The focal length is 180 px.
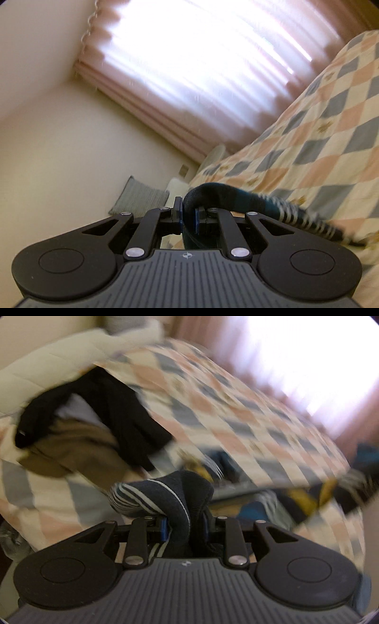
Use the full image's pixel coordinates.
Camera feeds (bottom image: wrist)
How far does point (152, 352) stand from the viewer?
0.72 meters

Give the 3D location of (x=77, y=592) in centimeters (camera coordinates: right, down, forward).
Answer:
(-3.5, 4.0, 3.7)

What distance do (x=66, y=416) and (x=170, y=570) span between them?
492 mm

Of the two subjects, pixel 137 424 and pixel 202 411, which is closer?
pixel 137 424

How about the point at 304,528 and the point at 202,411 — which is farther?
the point at 202,411

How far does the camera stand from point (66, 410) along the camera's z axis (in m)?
0.39

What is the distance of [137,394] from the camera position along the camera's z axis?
58.3 cm

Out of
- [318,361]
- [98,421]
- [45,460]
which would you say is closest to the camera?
[45,460]

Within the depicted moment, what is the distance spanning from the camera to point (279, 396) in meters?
1.60

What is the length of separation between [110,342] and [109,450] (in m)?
0.79

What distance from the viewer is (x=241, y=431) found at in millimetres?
814

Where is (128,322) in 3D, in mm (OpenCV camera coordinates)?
(-369, -908, 782)

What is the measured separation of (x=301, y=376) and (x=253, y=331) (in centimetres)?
65.1

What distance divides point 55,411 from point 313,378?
1998 mm

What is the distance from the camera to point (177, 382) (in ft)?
2.40

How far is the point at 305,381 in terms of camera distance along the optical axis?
4.385ft

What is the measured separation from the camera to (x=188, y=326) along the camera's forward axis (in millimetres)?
1458

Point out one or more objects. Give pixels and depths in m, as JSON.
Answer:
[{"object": "checked bed quilt", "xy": [224, 415], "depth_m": 0.845}]
